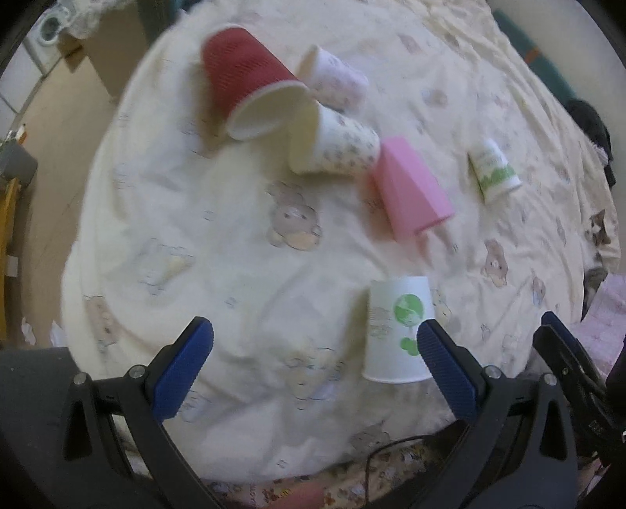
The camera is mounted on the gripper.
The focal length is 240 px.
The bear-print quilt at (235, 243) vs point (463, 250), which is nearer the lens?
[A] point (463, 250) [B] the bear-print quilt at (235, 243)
[B]
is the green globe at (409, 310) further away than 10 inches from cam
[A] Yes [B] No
[B]
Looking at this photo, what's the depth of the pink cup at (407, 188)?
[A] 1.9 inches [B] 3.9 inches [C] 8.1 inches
[C]
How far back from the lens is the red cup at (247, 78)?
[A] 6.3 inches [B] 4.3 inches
[A]
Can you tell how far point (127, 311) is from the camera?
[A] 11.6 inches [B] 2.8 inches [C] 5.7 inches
[C]
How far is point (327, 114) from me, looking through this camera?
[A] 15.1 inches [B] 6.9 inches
[B]
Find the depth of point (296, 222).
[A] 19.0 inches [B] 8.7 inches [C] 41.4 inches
[B]
